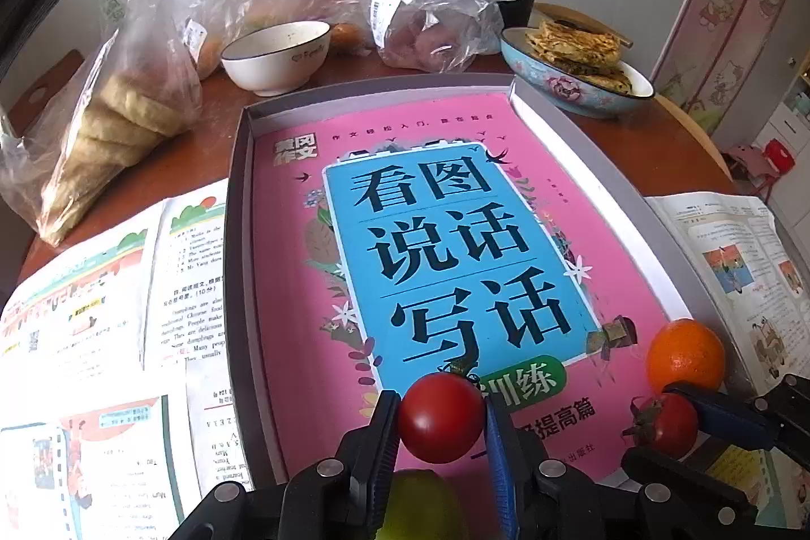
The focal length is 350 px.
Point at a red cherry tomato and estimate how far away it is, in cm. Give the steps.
Location: (441, 410)
Edges: (441, 371), (441, 463)
Apparent size = 463 − 371 = 92 px
Physical size ≈ 3.0 cm
Depth = focal length × physical size / apparent size = 350 × 3.0 / 92 = 11.4 cm
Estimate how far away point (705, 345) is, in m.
0.125
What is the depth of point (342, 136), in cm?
21.9
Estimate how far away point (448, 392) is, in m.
0.108
